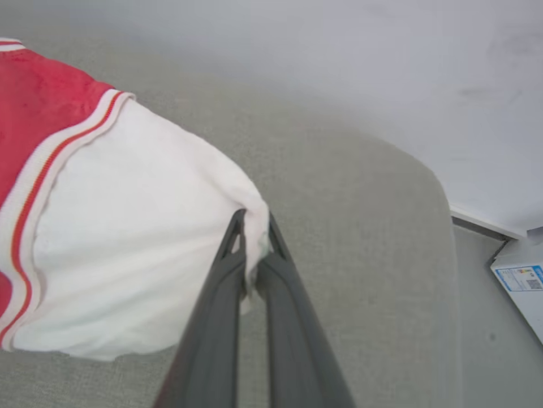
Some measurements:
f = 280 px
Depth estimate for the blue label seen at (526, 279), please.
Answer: That's 765 mm.
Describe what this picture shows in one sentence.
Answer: A dark two-fingered gripper pinches the edge of a white and red cloth item with striped trim, lying on a grey surface beside a pale wall.
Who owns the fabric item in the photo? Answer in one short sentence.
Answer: The photo doesn't show who owns it.
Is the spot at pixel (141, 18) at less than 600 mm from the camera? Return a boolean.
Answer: true
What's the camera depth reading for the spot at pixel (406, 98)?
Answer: Its depth is about 483 mm.
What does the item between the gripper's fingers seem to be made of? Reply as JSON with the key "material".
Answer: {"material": "fabric"}
